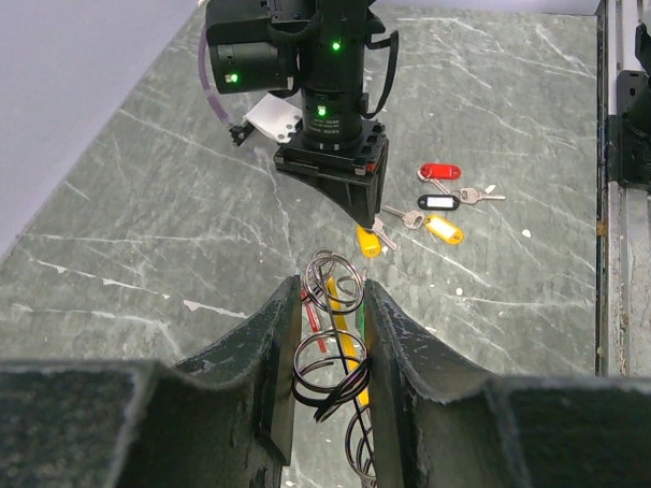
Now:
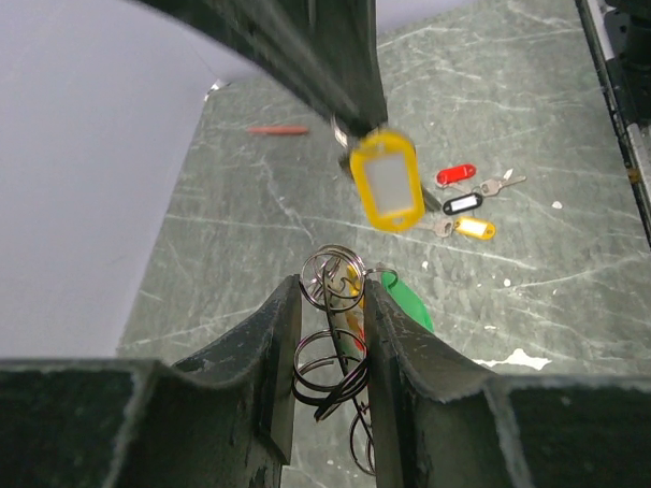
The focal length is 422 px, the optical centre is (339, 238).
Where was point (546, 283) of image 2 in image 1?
[495, 303]
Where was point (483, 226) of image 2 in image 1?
[453, 230]
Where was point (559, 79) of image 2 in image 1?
[562, 116]
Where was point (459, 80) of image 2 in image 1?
[469, 81]
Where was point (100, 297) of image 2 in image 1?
[14, 172]
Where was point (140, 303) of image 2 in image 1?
[61, 195]
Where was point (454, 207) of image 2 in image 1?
[430, 203]
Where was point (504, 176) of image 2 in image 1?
[485, 190]
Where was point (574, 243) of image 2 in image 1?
[531, 273]
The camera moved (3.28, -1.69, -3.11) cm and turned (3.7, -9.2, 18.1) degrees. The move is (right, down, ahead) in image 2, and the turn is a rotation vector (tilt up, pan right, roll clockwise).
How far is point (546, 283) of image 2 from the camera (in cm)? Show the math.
Same point in image 1: (495, 303)
Lens distortion: small
Corrected for the turn = (495, 303) rotated by (-3.7, 9.2, -18.1) degrees = (597, 269)
Parallax in x = 597 - 546 = 51 px
Pixels from centre = 597 - 339 = 258 px
Depth = (focal length × move right - pixels from centre × move ahead) / parallax = (422 × 3.28 - 258 × (-3.11)) / 51 = (1384.16 - (-802.38)) / 51 = 2186.54 / 51 = 42.9 cm
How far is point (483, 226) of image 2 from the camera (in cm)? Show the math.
Same point in image 1: (453, 230)
Lens distortion: small
Corrected for the turn = (453, 230) rotated by (-3.7, 9.2, -18.1) degrees = (524, 209)
Parallax in x = 524 - 483 = 41 px
Pixels from centre = 524 - 339 = 185 px
Depth = (focal length × move right - pixels from centre × move ahead) / parallax = (422 × 3.28 - 185 × (-3.11)) / 41 = (1384.16 - (-575.35)) / 41 = 1959.51 / 41 = 47.8 cm
